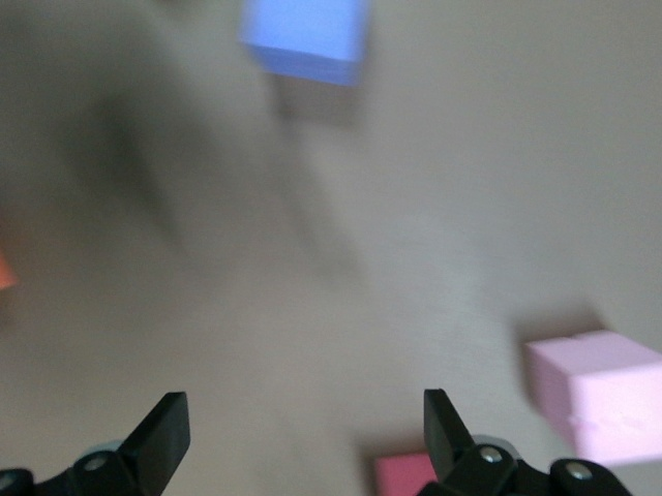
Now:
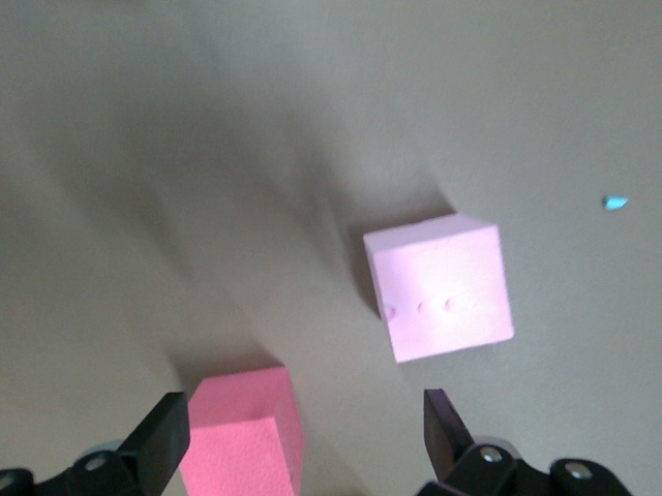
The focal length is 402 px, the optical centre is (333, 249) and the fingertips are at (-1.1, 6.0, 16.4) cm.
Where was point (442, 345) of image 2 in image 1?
[621, 452]
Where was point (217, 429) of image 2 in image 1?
out of view
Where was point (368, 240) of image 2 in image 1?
[547, 353]
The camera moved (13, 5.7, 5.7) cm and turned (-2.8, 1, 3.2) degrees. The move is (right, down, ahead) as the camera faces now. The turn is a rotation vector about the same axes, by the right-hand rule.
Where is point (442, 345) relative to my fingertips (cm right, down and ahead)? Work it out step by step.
Match in image 1: (621, 452)
Lens distortion: small
Without the rotation = (621, 452) rotated by (2.8, -1, -3.2) degrees = (614, 410)
Disparity in x = 614 - 442 = 172 px
Pixels from centre = 614 - 333 = 281 px
Depth = (focal length * move right - pixels from centre * move ahead) / disparity = (402 * 13 - 281 * 5.7) / 172 = (5226 - 1601.7) / 172 = 3624.3 / 172 = 21.1 cm
Right of the camera = (x - centre x) * depth / focal length = (442 - 333) * 21.1 / 402 = 5.7 cm
Down from the camera = (y - centre y) * depth / focal length = (345 - 249) * 21.1 / 402 = 5.0 cm
From the fingertips = (right, down, depth) - fingertips = (5.7, 5.0, 21.1) - (-1.1, 6.0, 16.4) = (6.8, -1.0, 4.7) cm
If I closed now, would that point be between the fingertips? no
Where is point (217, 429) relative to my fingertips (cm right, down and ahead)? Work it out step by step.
Match in image 1: out of view, so can't triangulate
Depth ≈ 21.5 cm
Right of the camera = (x - centre x) * depth / focal length = (217 - 333) * 21.5 / 402 = -6.2 cm
Down from the camera = (y - centre y) * depth / focal length = (429 - 249) * 21.5 / 402 = 9.6 cm
From the fingertips = (right, down, depth) - fingertips = (-6.2, 9.6, 21.5) - (-1.1, 6.0, 16.4) = (-5.1, 3.6, 5.1) cm
If I closed now, would that point be between the fingertips? no
